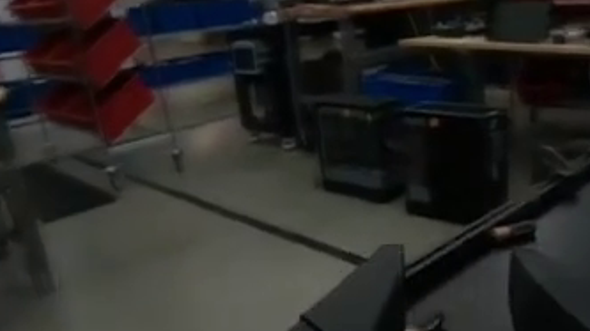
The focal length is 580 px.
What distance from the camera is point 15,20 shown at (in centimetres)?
379.0

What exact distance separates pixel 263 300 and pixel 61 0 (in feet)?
7.465

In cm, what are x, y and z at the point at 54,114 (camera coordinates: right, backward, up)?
(-143.3, -381.2, 31.1)

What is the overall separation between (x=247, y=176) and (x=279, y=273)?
1397 millimetres

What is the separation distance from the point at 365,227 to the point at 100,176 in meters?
2.191

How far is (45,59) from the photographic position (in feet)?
12.031

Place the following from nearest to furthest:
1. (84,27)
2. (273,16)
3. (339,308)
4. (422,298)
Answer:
(339,308), (422,298), (84,27), (273,16)

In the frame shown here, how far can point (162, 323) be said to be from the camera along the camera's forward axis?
219.0 cm

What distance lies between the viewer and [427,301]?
1.581 ft

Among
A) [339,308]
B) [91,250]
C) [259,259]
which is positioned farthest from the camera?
[91,250]

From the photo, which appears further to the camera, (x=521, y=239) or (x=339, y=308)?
(x=521, y=239)

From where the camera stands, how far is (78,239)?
310.0 cm

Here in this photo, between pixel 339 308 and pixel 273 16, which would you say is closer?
pixel 339 308

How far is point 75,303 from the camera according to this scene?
2440 mm

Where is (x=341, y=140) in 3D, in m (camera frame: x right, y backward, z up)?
(0.261, -3.152, 0.135)

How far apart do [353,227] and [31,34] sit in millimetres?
2445

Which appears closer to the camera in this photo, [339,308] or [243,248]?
[339,308]

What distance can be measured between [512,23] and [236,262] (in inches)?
72.18

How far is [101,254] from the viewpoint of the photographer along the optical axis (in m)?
2.877

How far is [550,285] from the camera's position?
8.2cm

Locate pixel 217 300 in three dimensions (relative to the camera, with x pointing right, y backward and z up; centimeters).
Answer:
(-28.6, -228.4, -51.7)

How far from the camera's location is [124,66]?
367.8 centimetres

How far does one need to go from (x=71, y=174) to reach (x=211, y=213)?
1512mm
